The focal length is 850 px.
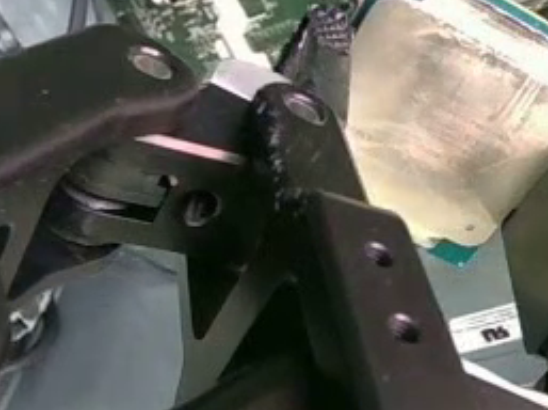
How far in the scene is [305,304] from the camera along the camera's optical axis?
85 mm

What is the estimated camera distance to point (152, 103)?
101 millimetres

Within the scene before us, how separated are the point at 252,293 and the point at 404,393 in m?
0.030

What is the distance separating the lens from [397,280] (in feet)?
0.277

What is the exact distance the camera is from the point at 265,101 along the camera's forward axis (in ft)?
0.377

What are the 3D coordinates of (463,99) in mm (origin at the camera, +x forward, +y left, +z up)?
(140, -32, 18)

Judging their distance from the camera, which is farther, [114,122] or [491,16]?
[491,16]

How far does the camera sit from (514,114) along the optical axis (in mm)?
140

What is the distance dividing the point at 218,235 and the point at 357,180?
0.020 metres

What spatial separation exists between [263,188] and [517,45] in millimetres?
56

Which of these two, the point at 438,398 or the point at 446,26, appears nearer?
the point at 438,398

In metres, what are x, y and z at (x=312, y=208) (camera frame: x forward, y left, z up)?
(0.090, -0.004, 0.000)

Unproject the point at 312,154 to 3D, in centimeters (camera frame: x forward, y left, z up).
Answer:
(10.5, -0.5, 0.6)

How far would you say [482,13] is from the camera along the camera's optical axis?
13.3cm

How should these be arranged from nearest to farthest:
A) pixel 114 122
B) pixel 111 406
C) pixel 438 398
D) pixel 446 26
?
pixel 438 398 < pixel 114 122 < pixel 446 26 < pixel 111 406

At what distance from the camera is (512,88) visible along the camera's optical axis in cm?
13.7

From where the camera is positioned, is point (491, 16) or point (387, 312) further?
point (491, 16)

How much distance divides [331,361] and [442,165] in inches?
3.12

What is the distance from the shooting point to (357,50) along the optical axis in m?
0.138

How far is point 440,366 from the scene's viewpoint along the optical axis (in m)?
0.076

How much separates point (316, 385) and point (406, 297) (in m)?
0.013

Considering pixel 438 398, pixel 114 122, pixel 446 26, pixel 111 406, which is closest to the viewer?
pixel 438 398

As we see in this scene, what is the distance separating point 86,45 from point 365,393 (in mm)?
56
